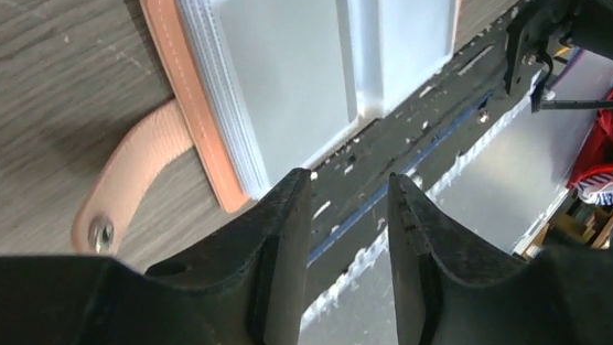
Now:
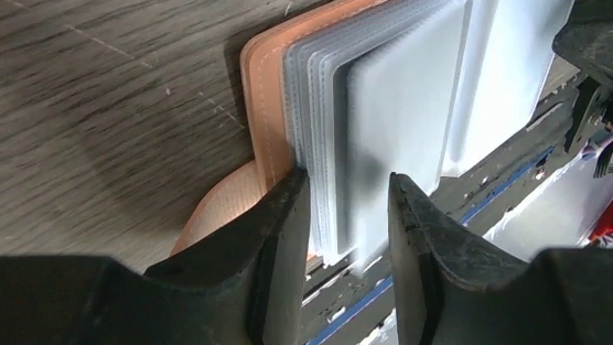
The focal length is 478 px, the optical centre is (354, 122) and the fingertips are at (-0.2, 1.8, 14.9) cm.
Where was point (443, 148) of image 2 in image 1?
[356, 84]
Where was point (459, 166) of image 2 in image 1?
[383, 104]
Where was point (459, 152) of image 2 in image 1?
[379, 91]
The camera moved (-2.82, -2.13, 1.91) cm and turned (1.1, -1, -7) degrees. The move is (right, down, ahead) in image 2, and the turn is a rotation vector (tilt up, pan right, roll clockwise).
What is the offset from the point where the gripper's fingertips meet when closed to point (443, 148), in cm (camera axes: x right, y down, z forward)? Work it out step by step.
Match in image 1: (356, 84)
Lens distortion: small
With the camera's turn undone = (356, 84) rotated by (-1.1, 1, 7) degrees = (368, 94)
Disparity in x = 368 - 443 = -75 px
Pixels from centre = 368 - 354 = 14 px
Depth = (focal length · move right - pixels from centre · move ahead) / disparity = (478 · (-2.82) - 14 · 1.91) / (-75) = (-1347.96 - 26.74) / (-75) = -1374.7 / (-75) = 18.3 cm
Right of the camera = (x - centre x) · depth / focal length = (443 - 354) · 18.3 / 478 = 3.4 cm
Down from the camera = (y - centre y) · depth / focal length = (148 - 122) · 18.3 / 478 = 1.0 cm
Offset = (right, down, depth) - fingertips = (3.4, 1.0, 18.3) - (-0.2, 1.8, 14.9) = (3.6, -0.8, 3.4) cm
Between the fingers? no
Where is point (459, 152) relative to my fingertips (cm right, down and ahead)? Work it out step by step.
Match in image 1: (379, 91)
Lens distortion: small
With the camera's turn undone = (379, 91) rotated by (-1.1, 1, 7) degrees = (390, 104)
Disparity in x = 390 - 459 = -69 px
Pixels from centre = 390 - 354 = 36 px
Depth = (focal length · move right - pixels from centre · move ahead) / disparity = (478 · (-2.82) - 36 · 1.91) / (-69) = (-1347.96 - 68.76) / (-69) = -1416.72 / (-69) = 20.5 cm
Right of the camera = (x - centre x) · depth / focal length = (459 - 354) · 20.5 / 478 = 4.5 cm
Down from the camera = (y - centre y) · depth / focal length = (152 - 122) · 20.5 / 478 = 1.3 cm
Offset = (right, down, depth) - fingertips = (4.5, 1.3, 20.5) - (-0.2, 1.8, 14.9) = (4.7, -0.5, 5.6) cm
Between the fingers? no
